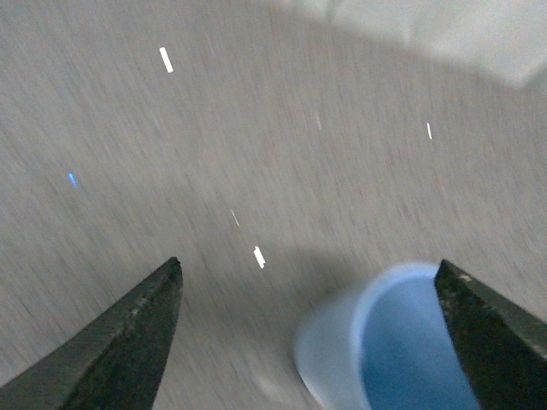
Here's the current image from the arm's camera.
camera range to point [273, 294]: 0.222 m
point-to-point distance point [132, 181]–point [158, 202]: 0.021 m
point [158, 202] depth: 0.216 m
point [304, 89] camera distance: 0.279 m
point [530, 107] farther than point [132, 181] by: 0.153 m
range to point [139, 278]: 0.200 m
